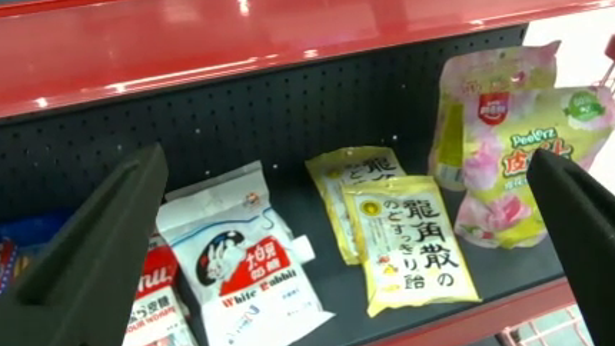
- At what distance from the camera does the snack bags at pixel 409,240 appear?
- approximately 0.580 metres
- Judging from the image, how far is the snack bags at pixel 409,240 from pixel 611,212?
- approximately 0.486 metres
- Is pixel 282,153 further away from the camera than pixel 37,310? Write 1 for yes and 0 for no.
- 1
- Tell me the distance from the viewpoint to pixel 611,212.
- approximately 0.104 metres
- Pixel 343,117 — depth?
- approximately 0.677 metres
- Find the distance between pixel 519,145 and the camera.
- approximately 0.523 metres
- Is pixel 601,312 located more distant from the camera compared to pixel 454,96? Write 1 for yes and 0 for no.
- 0
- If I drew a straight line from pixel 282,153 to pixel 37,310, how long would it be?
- approximately 0.605 metres
